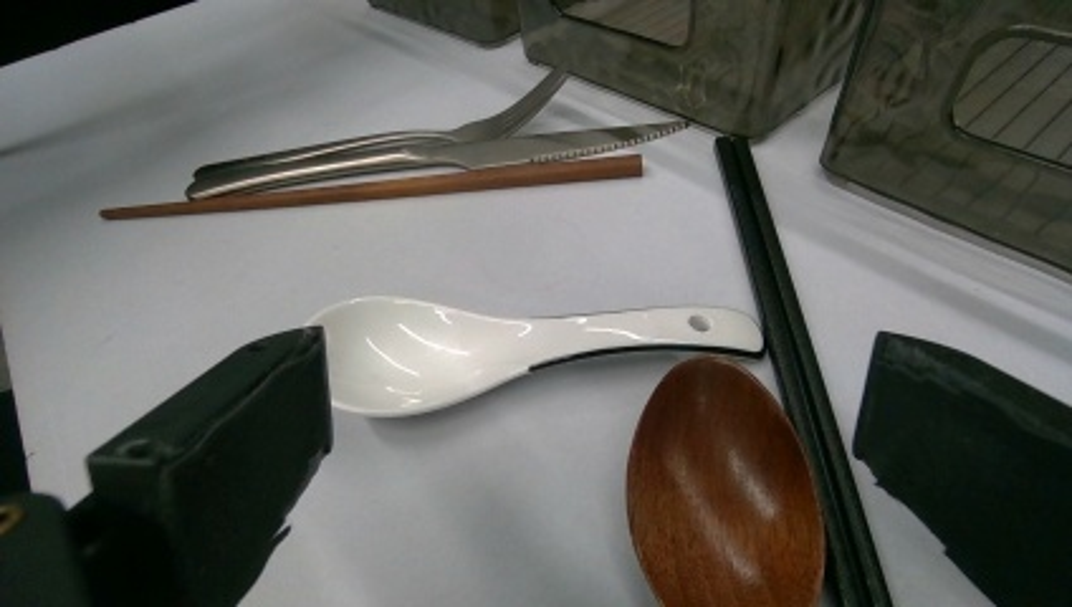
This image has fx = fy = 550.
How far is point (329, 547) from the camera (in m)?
0.139
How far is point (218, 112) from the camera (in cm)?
32.3
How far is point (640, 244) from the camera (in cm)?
19.6
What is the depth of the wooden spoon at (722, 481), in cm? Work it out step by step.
True span ≈ 4.0 cm
Endpoints: (628, 481), (810, 481)
Apparent span = 810 − 628 = 182 px
Depth = focal length × true span / apparent span = 550 × 4.0 / 182 = 12.1 cm
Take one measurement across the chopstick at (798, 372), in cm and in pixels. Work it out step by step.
True span ≈ 1.1 cm
Endpoints: (778, 379), (817, 367)
Apparent span = √((817 − 778)² + (379 − 367)²) = 41 px
